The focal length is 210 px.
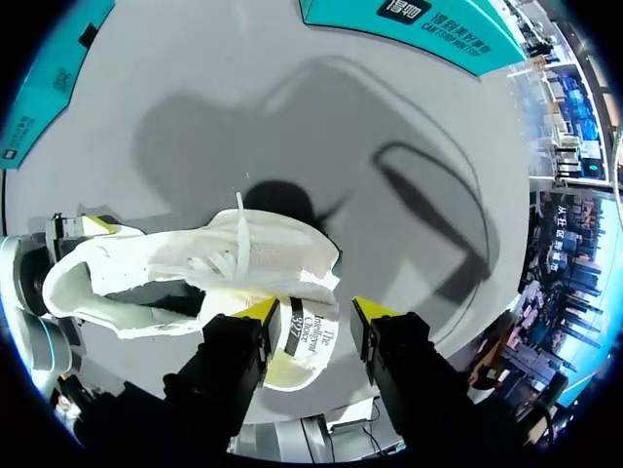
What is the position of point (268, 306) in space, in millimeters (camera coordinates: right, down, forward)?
(-25, 44, 102)

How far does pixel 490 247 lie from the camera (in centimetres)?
30.0

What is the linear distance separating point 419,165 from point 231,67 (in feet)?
0.829

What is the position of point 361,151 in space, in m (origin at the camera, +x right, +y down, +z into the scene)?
(0.050, -0.079, 0.212)

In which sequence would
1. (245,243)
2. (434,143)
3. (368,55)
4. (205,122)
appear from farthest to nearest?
(434,143) → (368,55) → (205,122) → (245,243)

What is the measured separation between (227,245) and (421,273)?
24.6 centimetres

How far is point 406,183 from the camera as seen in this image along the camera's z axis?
23.0 centimetres

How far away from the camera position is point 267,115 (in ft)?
0.602

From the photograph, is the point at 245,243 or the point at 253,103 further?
the point at 253,103

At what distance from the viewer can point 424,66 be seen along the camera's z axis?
0.704 feet

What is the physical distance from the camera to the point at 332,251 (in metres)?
0.165

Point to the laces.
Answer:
(242, 250)

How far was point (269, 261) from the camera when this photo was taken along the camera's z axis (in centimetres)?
15.1

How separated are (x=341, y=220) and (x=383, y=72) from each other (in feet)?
0.657

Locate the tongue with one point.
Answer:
[311, 336]

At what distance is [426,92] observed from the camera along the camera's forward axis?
22.1cm

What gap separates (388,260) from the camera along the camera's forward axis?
24.0cm

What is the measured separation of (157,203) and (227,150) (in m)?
0.095

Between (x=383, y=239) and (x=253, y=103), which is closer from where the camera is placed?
(x=253, y=103)
